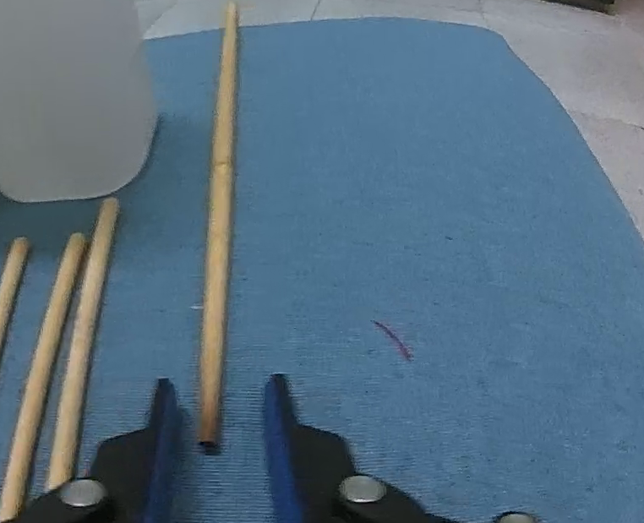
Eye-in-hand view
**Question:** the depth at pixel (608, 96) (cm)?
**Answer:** 111.0 cm

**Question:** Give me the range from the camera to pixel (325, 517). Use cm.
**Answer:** 7.7 cm

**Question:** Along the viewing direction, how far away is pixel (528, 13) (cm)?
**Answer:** 138.5 cm

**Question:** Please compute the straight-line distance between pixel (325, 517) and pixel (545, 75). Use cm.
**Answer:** 131.8 cm

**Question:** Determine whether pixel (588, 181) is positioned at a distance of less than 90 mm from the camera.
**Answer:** No

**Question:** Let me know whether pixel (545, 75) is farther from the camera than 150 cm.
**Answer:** No

